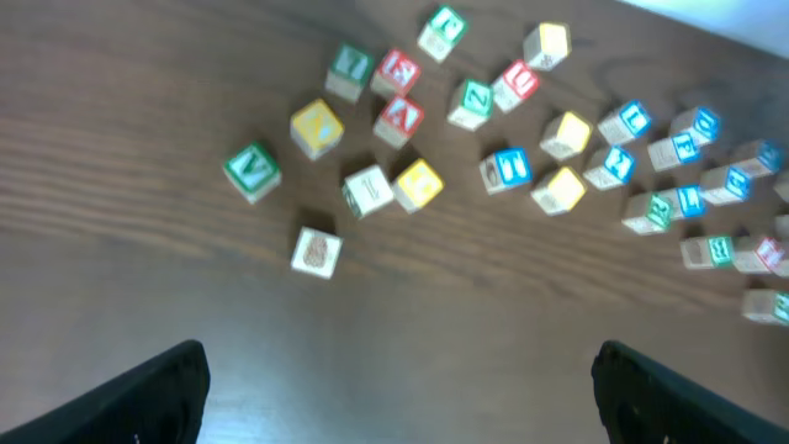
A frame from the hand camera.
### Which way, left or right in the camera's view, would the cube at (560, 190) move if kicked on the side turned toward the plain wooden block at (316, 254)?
Right

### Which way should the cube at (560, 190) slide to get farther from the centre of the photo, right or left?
Right

